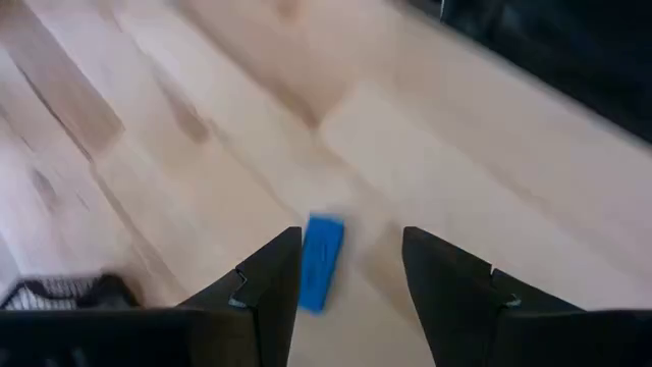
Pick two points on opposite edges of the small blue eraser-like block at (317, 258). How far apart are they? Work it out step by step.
Real span ~ 5.0 cm
Edges: (305, 308), (328, 216)
Span in the image = sqrt((328 - 305)**2 + (308 - 216)**2) = 95 px
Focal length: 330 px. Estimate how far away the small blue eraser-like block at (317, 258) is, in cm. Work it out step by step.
Depth = focal length * real span / span in the image = 330 * 5.0 / 95 = 17.4 cm
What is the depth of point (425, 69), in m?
0.19
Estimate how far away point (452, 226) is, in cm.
16.6
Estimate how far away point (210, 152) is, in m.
0.22
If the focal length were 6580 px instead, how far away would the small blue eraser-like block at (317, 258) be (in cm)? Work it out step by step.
Depth = focal length * real span / span in the image = 6580 * 5.0 / 95 = 346.3 cm
